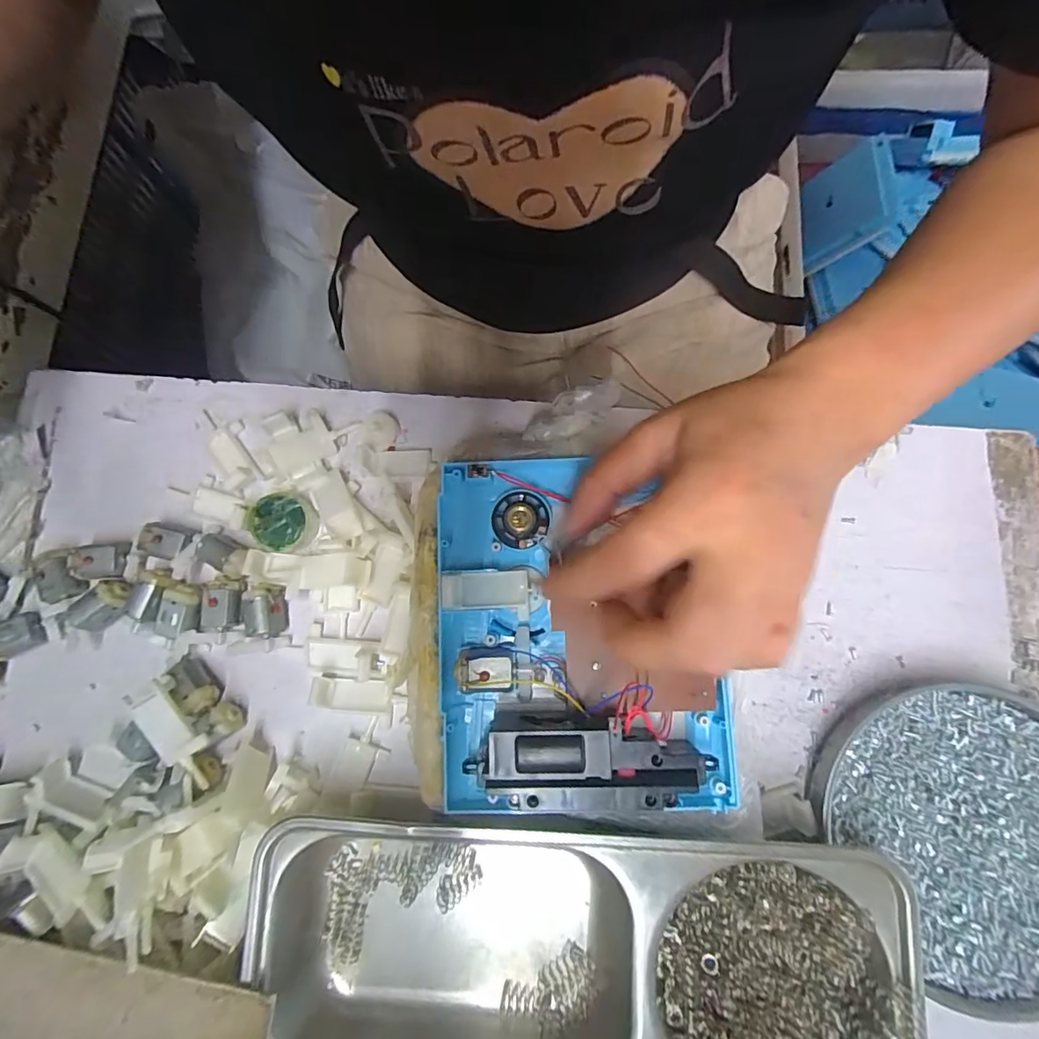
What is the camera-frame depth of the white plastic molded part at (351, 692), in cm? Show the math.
Edge pixels: (310, 692), (392, 697)
True size across the line of sight ≈ 4.4 cm
Apparent size = √((392 - 310)² + (697 - 692)²) = 82 px
Focal length ≈ 510 px
Depth = focal length · true size / apparent size = 510 · 4.4 / 82 = 27.4 cm
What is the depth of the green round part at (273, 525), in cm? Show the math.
Edge pixels: (244, 522), (310, 522)
True size across the line of sight ≈ 3.7 cm
Apparent size = 310 - 244 = 66 px
Depth = focal length · true size / apparent size = 510 · 3.7 / 66 = 28.6 cm
